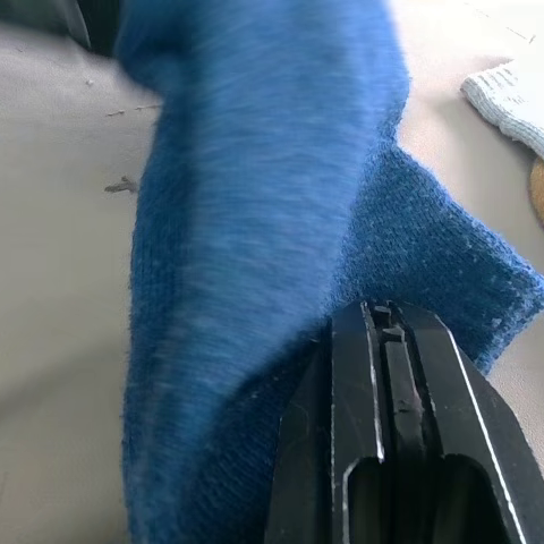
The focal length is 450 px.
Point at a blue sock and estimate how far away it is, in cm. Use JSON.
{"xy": [285, 209], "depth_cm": 8.1}
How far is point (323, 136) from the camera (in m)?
0.090
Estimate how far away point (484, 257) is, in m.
0.096
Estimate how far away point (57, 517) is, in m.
0.077
